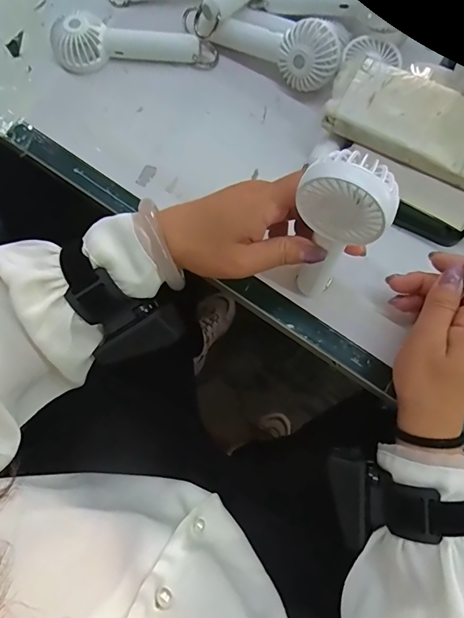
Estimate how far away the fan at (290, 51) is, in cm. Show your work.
Edge pixels: (222, 21), (328, 83)
True size ≈ 11.9 cm
Size in the image = √((328 − 222)² + (83 − 21)²) = 123 px
Focal length ≈ 420 px
Distance = focal length × true size ÷ size in the image = 420 × 11.9 ÷ 123 = 40.6 cm
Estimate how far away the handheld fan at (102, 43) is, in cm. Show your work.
Edge pixels: (53, 55), (214, 47)
True size ≈ 16.3 cm
Size in the image = √((214 − 53)² + (55 − 47)²) = 161 px
Distance = focal length × true size ÷ size in the image = 420 × 16.3 ÷ 161 = 42.5 cm
